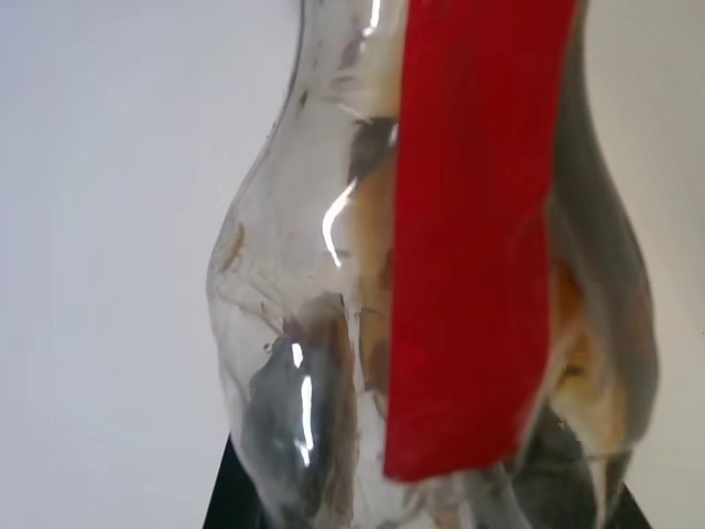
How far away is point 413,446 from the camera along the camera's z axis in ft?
0.315

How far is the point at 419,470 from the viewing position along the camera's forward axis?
86 mm

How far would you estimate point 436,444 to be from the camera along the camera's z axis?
3.78 inches

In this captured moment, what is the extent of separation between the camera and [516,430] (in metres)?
0.086

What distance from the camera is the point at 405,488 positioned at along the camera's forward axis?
0.062 m

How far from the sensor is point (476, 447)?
0.087m

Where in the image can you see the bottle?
[473,231]

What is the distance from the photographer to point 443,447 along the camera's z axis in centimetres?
9.4

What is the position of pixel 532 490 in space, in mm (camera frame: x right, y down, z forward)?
(24, 31, 59)

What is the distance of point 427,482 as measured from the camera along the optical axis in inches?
2.44
